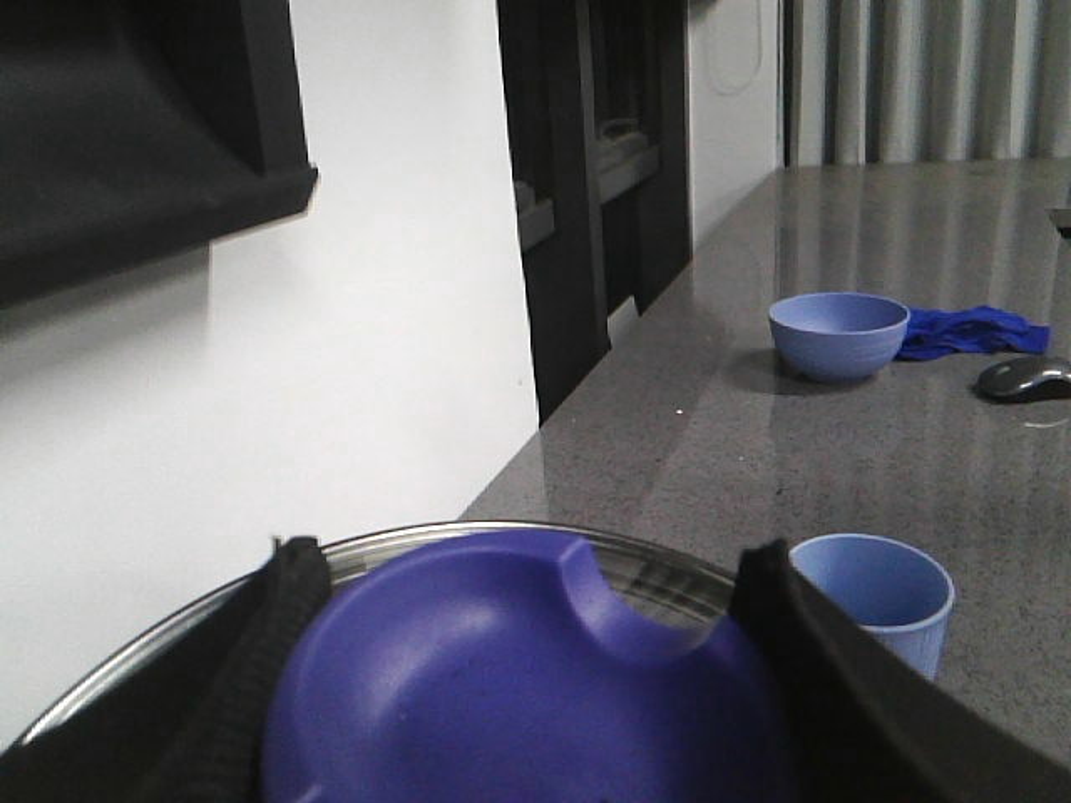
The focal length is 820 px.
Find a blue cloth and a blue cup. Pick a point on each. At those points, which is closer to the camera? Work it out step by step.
Blue cloth: pixel (971, 327), depth ~ 95.5 cm
Blue cup: pixel (871, 593), depth ~ 44.8 cm
Depths: 44.8 < 95.5
Closer to the camera: blue cup
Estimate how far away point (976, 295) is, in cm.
113.6
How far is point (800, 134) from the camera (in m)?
2.333
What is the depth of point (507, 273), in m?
0.766
